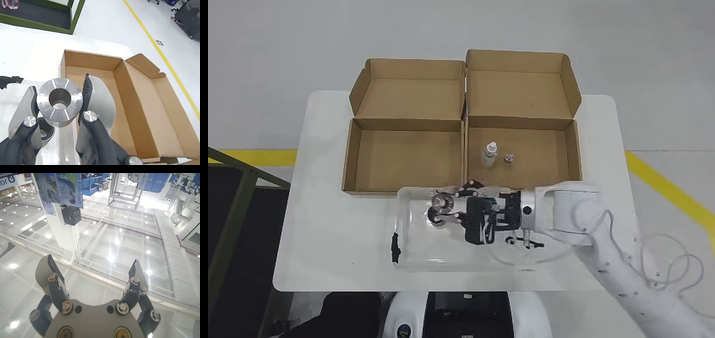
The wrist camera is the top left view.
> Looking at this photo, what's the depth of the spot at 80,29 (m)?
About 1.659 meters from the camera.
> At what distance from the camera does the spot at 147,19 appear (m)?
About 2.712 meters.
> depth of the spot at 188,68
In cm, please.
Maybe 221.7 centimeters.
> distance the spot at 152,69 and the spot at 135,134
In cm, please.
About 28.1 centimeters.
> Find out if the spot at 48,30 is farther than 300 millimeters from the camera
yep
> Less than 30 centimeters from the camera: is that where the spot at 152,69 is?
nope
